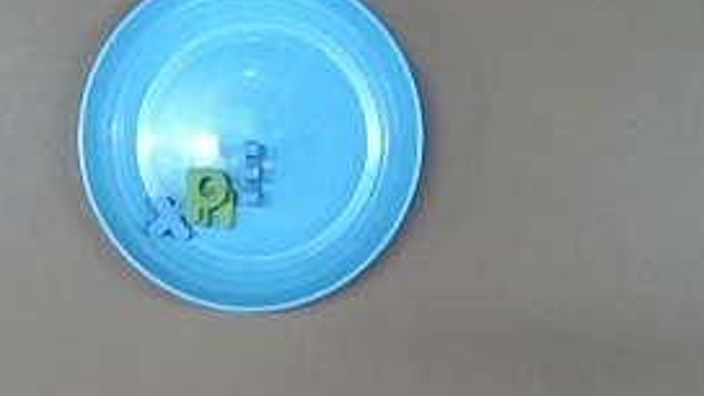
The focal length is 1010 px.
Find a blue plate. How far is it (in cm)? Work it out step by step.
Location: (252, 107)
Edge pixels: (78, 137), (423, 137)
Span in pixels = 423 - 78 = 345 px
True span ≈ 20.0 cm
Distance from the camera = focal length · true span / span in pixels = 1010 · 20.0 / 345 = 58.6 cm
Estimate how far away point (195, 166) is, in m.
0.599
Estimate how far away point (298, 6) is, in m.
0.578
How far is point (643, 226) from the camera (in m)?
0.602
